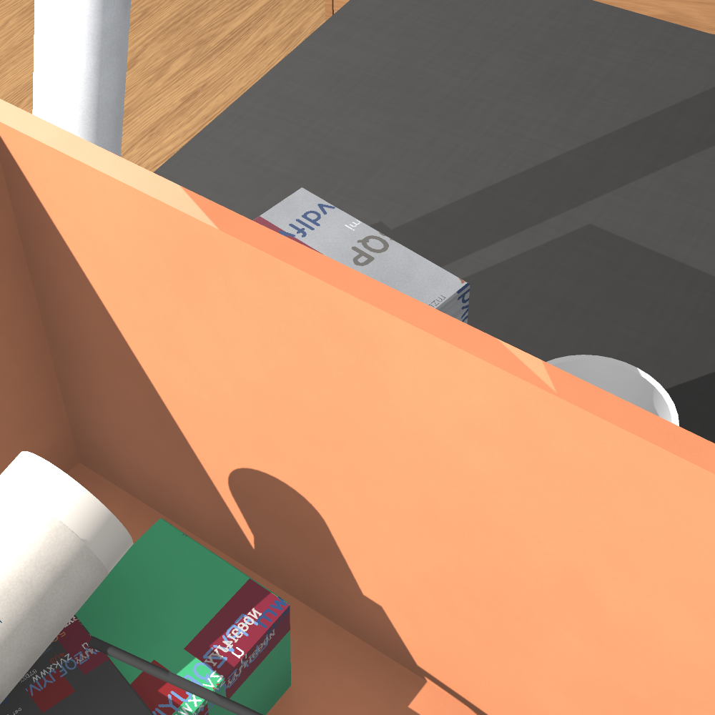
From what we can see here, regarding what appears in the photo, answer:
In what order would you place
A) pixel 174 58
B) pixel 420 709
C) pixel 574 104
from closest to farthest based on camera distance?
1. pixel 420 709
2. pixel 574 104
3. pixel 174 58

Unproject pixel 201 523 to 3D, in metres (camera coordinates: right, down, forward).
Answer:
(-0.075, 0.080, 0.625)

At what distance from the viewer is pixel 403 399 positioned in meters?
0.46

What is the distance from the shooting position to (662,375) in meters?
0.71

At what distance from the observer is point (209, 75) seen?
2346 millimetres

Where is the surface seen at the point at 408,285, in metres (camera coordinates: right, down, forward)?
(0.021, -0.030, 0.537)

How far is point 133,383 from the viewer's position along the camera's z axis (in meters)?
0.58

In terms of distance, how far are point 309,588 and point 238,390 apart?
4.69 inches

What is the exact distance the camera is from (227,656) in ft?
1.68

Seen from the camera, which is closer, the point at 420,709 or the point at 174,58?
the point at 420,709

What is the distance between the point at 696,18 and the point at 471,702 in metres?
1.48

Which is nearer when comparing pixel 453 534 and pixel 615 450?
pixel 615 450

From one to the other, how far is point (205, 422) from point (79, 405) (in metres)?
0.10

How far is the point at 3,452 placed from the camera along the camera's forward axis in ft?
2.02

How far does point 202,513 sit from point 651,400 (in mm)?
217

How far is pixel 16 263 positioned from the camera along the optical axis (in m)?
0.57

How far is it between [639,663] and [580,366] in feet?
0.50

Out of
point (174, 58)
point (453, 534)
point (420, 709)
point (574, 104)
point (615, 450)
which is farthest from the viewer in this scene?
point (174, 58)

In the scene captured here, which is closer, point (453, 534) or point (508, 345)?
point (508, 345)

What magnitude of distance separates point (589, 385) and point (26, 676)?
0.25 m

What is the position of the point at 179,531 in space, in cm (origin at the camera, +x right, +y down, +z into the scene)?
(-7.6, 7.4, 55.2)

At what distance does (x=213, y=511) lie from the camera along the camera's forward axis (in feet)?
2.00

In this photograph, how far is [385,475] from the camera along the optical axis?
49.7cm
